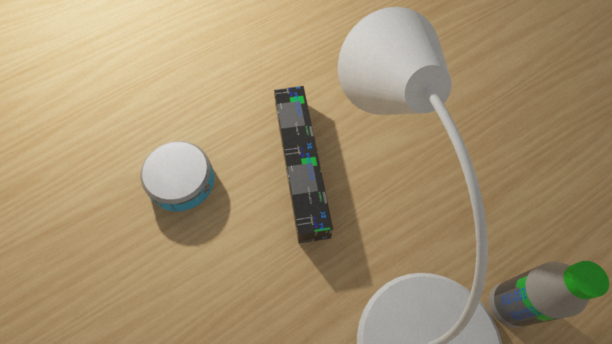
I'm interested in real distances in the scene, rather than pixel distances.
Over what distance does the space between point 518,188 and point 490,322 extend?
0.183m

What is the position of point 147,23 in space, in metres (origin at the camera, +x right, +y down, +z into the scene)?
(-0.246, -0.231, 0.662)

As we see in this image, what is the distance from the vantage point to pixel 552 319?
0.405 m

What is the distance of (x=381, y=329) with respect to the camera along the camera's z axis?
457 mm

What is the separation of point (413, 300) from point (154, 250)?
307mm

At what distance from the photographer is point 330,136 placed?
58.0 centimetres

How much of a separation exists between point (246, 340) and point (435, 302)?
212mm

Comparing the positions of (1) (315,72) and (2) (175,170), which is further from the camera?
(1) (315,72)

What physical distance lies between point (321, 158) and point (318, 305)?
188 millimetres

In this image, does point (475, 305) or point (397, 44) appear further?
point (397, 44)

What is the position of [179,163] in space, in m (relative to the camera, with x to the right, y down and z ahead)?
(-0.155, -0.010, 0.520)

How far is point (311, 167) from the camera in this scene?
51.6 centimetres

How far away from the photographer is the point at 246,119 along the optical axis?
590 mm

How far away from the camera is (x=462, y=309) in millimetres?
467

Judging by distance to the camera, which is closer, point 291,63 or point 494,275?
point 494,275

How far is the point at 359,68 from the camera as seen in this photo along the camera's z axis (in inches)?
15.18

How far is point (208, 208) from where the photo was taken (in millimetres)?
533
